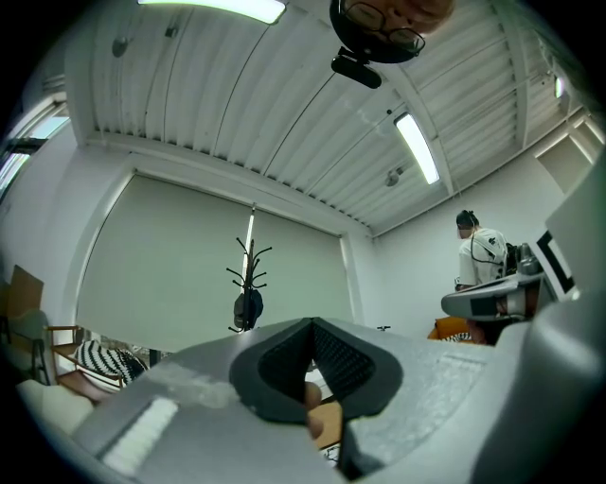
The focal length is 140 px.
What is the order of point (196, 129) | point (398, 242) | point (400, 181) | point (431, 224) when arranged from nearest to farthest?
1. point (196, 129)
2. point (400, 181)
3. point (431, 224)
4. point (398, 242)

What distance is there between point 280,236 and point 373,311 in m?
1.970

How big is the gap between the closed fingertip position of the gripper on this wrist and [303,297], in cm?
177.4

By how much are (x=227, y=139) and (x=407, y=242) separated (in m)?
3.467

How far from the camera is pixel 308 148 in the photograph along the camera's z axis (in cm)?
151.2

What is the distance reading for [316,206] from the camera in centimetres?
225.5

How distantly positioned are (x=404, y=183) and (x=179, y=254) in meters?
3.191

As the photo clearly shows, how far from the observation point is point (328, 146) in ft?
4.861

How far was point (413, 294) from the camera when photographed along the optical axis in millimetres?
2263

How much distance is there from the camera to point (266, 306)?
1.457m

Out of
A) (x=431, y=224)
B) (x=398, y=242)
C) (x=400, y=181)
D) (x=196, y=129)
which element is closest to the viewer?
(x=196, y=129)

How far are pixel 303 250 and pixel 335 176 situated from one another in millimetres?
1173

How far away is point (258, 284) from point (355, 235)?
82.47 inches

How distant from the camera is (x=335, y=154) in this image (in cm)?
158.5

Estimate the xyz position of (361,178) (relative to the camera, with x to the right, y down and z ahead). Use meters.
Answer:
(0.797, -0.995, 1.916)

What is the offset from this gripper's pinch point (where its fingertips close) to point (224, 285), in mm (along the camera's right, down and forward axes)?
(-842, 350, 1190)

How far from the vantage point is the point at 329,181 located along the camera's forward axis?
6.506 feet

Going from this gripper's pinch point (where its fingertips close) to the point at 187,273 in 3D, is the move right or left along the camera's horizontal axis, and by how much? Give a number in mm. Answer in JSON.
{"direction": "left", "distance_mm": 1158}

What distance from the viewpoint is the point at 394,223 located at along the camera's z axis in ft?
8.973

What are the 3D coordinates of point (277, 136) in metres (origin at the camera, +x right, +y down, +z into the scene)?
(-0.327, -1.221, 1.350)

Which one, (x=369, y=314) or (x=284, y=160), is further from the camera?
(x=369, y=314)

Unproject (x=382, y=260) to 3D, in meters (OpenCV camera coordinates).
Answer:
(1.662, 0.337, 2.946)

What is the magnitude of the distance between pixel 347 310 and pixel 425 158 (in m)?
2.345

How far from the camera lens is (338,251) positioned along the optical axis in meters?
2.577

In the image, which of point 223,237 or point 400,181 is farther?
point 400,181

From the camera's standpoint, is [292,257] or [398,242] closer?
[292,257]

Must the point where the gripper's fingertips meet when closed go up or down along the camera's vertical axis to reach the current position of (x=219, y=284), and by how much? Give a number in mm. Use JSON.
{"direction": "down", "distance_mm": 336}
